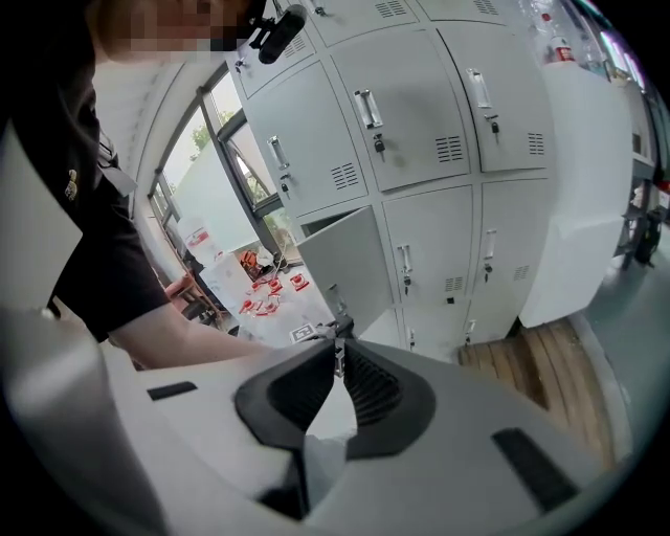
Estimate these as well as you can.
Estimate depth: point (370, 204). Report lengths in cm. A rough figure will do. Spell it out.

Forty-five centimetres

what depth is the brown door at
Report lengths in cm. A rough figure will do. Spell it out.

No brown door in view

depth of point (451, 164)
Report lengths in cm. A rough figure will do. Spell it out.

Thirty-two centimetres

